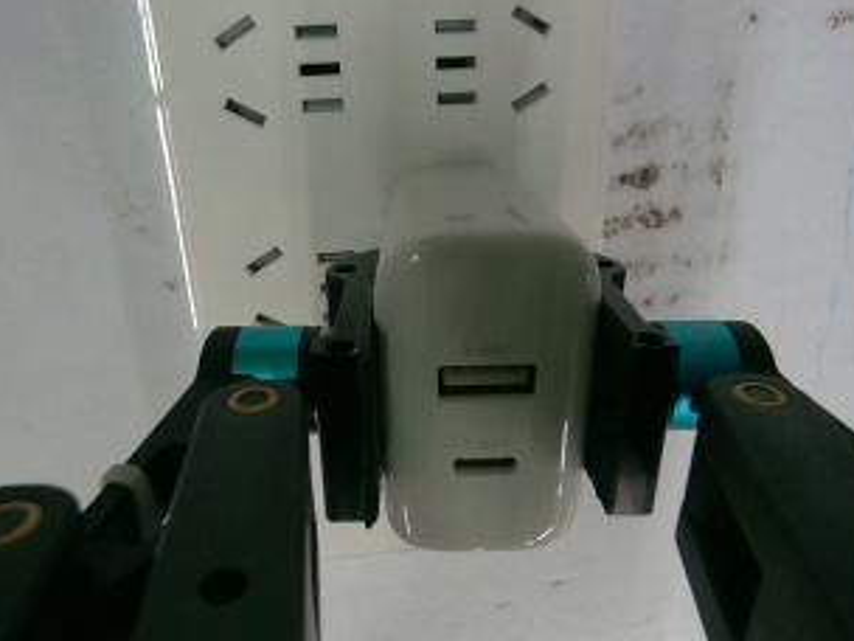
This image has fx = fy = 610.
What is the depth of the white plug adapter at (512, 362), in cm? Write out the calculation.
True span: about 3.1 cm
Endpoints: (383, 351), (590, 370)
Span in the image = sqrt((590 - 383)^2 + (370 - 351)^2) = 208 px
Distance from the camera = focal length * true span / span in the image = 610 * 3.1 / 208 = 9.1 cm
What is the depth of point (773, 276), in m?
0.17
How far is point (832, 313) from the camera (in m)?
0.17
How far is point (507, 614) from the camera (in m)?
0.20
